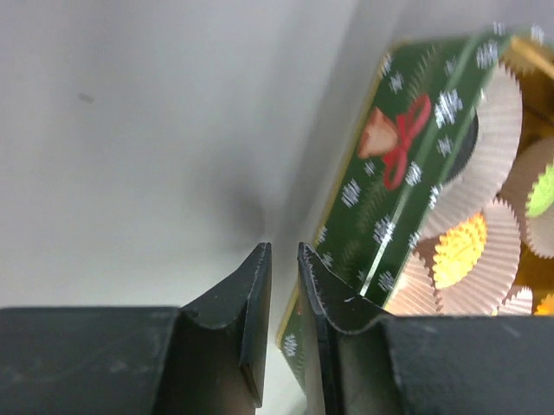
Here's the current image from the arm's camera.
1. For this image, determine the depth of the surface at (481,29). Tell me briefly.
Its depth is about 16.3 centimeters.
2. Looking at this photo, would you say the surface at (312,207) is nearer to the camera than the surface at (480,94)?
no
3. Depth of the surface at (279,85) from the viewer? Tell me briefly.
13.4 centimeters.
4. Compare the depth of the surface at (386,399) and the surface at (153,245); which is closer to the camera? Tell me briefly.
The surface at (386,399) sits closer.
5. From this vantage point, how far off is the surface at (389,114)? Tell me briefly.
I'd say 14.6 centimeters.
6. How distant is the surface at (386,399) from the surface at (480,94)? Tell me briefly.
Straight line: 11.7 centimeters.
7. Calculate the distance from the surface at (279,85) to the surface at (481,29). Tell me briefly.
Looks like 10.9 centimeters.
